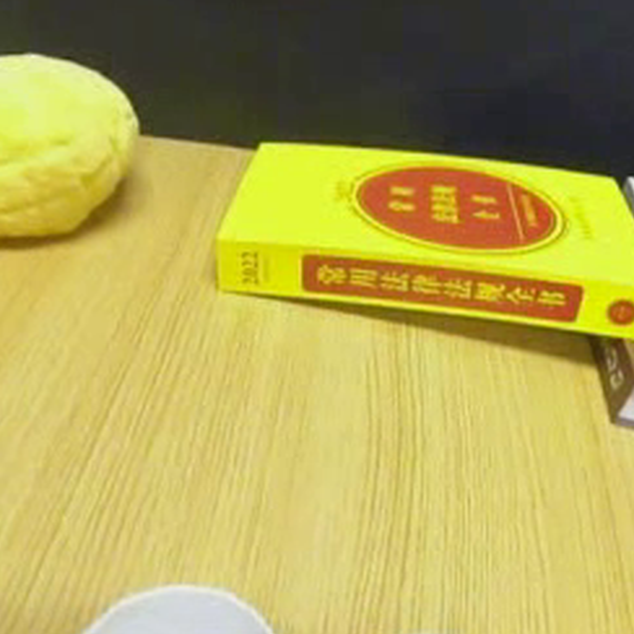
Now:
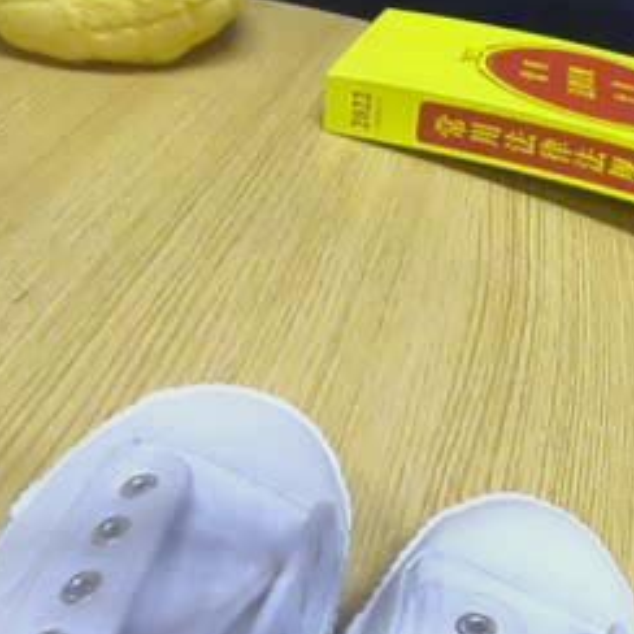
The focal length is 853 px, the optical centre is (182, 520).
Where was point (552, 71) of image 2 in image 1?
[417, 196]
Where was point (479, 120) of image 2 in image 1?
[356, 266]
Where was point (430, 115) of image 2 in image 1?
[312, 267]
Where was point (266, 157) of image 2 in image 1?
[173, 328]
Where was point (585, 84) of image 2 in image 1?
[448, 206]
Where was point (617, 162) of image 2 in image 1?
[482, 287]
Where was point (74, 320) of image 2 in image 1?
[33, 517]
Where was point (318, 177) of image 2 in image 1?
[221, 343]
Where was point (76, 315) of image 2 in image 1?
[34, 512]
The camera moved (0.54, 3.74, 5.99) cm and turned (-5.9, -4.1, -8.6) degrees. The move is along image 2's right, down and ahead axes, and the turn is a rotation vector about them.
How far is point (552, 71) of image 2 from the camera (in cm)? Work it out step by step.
In image 1: (417, 196)
Lens distortion: too large to triangulate
Depth by eye ≈ 37.7 cm
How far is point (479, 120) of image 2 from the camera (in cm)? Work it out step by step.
In image 1: (356, 266)
Lens distortion: too large to triangulate
Depth by eye ≈ 35.1 cm
